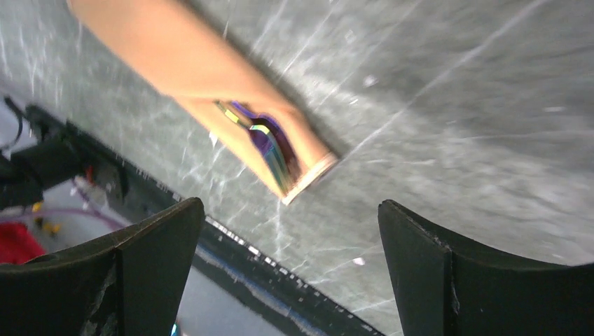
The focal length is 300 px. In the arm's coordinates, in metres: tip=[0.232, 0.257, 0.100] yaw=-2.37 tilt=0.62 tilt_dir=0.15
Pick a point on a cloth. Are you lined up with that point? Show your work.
Cloth: pixel (153, 31)
Where the gripper would land if lowered straight down: (359, 137)
Error right in the image: about -0.164 m
Error up in the image: about 0.066 m
Image right, in the arm's axes = (cos(yaw), sin(yaw)) = (cos(-2.37), sin(-2.37)) = (-0.717, -0.697)
Image up, in the arm's axes = (-sin(yaw), cos(yaw)) = (0.697, -0.717)
Move = error right * image right + error up * image up = -0.164 * (-0.717, -0.697) + 0.066 * (0.697, -0.717) = (0.164, 0.067) m
New position = tip + move = (0.232, 0.257) + (0.164, 0.067) = (0.396, 0.324) m
Length of the move = sqrt(0.164^2 + 0.067^2) = 0.177 m
Lined up (within 0.02 m)? 0.177 >= 0.02, so no
